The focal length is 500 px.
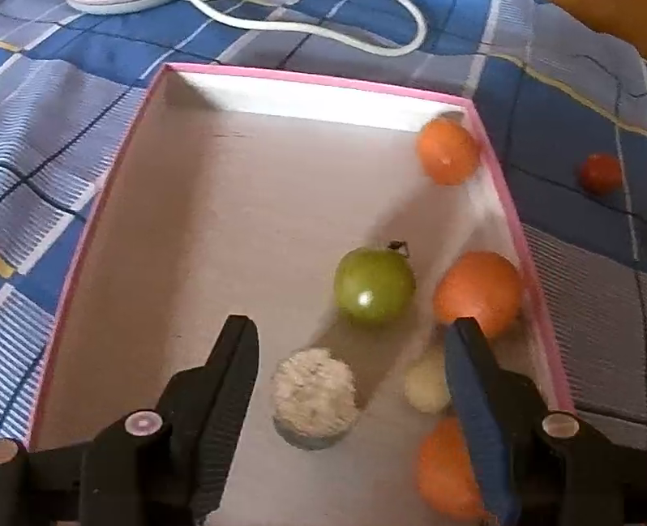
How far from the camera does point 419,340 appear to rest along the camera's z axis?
0.688 ft

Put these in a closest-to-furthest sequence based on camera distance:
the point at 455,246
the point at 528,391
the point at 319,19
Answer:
the point at 528,391 → the point at 455,246 → the point at 319,19

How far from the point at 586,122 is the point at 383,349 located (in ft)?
0.86

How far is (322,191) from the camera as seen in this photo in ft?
0.84

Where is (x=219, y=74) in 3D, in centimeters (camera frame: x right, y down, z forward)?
(-6.1, -10.6, 26.7)

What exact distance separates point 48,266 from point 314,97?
0.17 metres

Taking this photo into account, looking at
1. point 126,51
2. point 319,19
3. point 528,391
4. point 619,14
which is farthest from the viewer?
point 619,14

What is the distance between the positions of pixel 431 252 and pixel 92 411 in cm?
16.9

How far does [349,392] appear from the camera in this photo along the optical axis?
167 millimetres

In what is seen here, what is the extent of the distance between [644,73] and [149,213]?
43.5 centimetres

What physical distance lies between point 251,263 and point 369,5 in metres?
0.30

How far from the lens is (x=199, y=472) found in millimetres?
75

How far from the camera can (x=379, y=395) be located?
19.3cm

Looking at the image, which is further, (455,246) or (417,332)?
(455,246)

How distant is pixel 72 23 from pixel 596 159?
0.42 meters

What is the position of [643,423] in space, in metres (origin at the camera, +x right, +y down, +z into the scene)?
(0.149, 0.082, 0.193)

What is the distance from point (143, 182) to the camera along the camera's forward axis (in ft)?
0.77

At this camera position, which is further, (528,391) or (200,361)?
(200,361)

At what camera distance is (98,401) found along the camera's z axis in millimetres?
173

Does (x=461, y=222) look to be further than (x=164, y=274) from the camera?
Yes

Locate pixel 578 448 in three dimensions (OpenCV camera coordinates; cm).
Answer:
(4.1, 3.2, 7.1)

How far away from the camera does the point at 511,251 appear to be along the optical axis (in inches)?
8.65

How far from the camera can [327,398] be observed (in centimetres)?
16.5
